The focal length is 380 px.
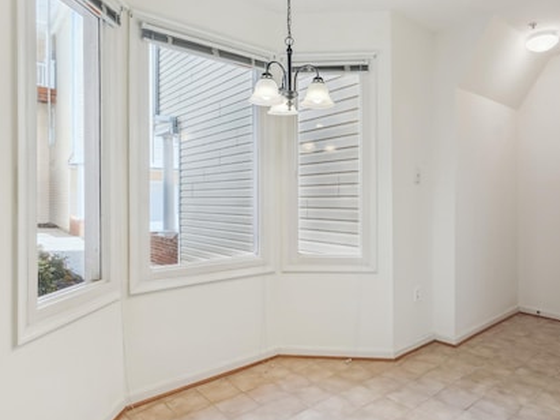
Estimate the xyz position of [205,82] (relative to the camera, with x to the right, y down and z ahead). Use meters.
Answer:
(-0.54, -0.94, 2.82)

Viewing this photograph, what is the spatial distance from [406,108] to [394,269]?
1.32 metres

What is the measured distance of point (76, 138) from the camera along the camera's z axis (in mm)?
2168

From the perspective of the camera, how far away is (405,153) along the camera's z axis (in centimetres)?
300

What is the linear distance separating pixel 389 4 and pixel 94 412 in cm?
326

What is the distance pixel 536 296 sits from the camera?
3.83 meters

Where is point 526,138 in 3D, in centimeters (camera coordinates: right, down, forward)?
(267, -77, 379)

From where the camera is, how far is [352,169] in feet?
9.96

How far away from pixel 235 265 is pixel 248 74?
1.47 metres

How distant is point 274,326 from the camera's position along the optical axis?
10.0 feet

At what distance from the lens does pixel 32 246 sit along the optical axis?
69.3 inches

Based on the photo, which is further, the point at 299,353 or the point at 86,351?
the point at 299,353

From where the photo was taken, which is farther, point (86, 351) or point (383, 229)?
point (383, 229)

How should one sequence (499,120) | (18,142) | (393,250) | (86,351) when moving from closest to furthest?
(18,142) < (86,351) < (393,250) < (499,120)

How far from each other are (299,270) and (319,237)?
318mm

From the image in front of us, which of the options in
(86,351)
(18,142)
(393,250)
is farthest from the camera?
(393,250)

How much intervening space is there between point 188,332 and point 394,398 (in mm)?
1419

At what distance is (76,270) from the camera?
7.13 ft

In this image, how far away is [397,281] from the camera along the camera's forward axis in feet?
9.70

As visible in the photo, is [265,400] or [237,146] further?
[237,146]

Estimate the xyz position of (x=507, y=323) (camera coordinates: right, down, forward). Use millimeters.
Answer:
(2315, 1153, 3625)

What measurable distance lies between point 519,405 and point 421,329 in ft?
3.35

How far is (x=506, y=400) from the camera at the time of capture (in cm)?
227
